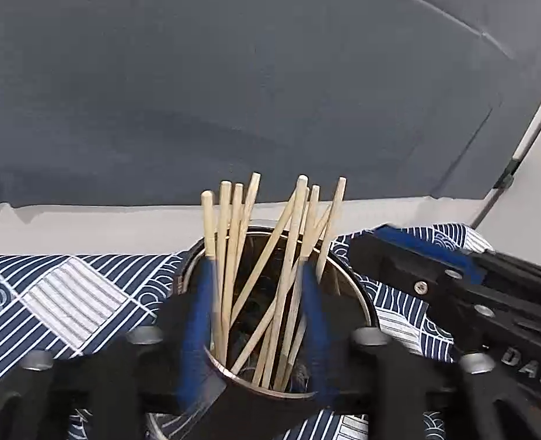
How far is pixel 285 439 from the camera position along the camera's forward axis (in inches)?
10.41

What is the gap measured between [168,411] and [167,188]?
0.346 metres

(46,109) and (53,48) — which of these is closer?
(53,48)

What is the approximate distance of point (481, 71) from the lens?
1.471 ft

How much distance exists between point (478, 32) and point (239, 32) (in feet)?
1.150

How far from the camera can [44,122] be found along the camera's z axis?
27.2cm

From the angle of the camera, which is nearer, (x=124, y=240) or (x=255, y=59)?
(x=255, y=59)

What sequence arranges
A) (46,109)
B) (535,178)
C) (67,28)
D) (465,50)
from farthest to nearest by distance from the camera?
1. (535,178)
2. (465,50)
3. (46,109)
4. (67,28)

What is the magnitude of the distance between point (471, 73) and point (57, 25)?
0.530 meters

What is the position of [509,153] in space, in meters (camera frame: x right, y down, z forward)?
(0.553, -0.137, 0.684)

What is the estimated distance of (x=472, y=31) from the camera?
0.384 meters

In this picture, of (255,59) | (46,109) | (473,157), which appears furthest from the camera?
(473,157)

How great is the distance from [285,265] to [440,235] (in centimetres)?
46.3

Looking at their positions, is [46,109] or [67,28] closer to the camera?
[67,28]

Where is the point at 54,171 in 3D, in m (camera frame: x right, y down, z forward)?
(-0.218, -0.044, 0.313)

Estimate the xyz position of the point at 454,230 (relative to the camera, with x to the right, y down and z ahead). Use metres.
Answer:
(0.328, 0.025, 0.582)

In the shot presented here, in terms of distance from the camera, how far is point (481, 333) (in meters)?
0.093

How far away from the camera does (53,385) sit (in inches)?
2.33

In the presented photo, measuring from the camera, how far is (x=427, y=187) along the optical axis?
61.9cm

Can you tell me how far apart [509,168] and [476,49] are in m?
0.464

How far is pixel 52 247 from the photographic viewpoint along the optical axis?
0.372 meters

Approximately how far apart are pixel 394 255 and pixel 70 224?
357 mm

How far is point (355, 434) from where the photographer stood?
28.5 centimetres
